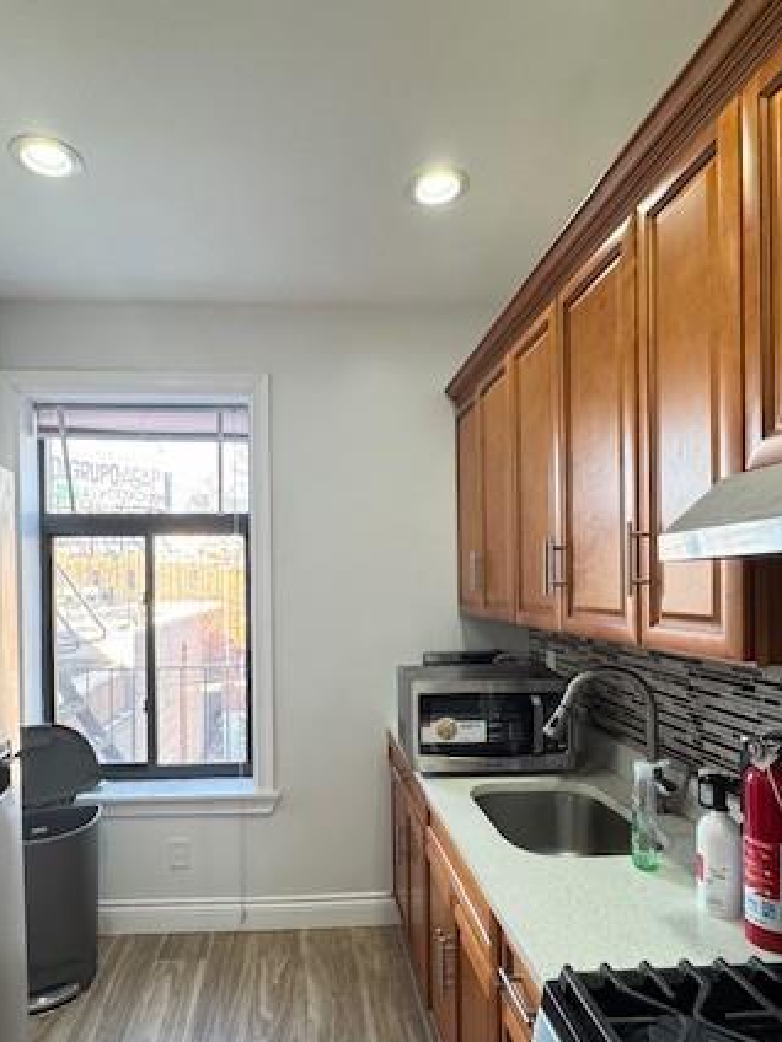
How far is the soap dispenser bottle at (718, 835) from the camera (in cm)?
120.4
